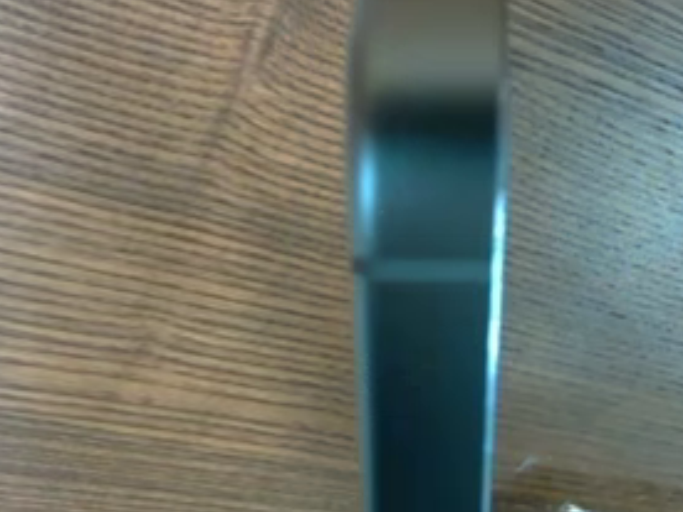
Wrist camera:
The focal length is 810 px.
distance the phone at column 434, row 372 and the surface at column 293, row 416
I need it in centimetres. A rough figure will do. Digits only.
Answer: 14
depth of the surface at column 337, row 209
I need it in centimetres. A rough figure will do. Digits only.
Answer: 16
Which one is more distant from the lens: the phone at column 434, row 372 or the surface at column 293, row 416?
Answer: surface at column 293, row 416
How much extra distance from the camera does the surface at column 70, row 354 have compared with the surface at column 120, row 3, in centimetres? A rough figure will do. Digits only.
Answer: 3
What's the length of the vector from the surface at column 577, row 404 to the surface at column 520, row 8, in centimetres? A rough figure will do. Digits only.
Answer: 10
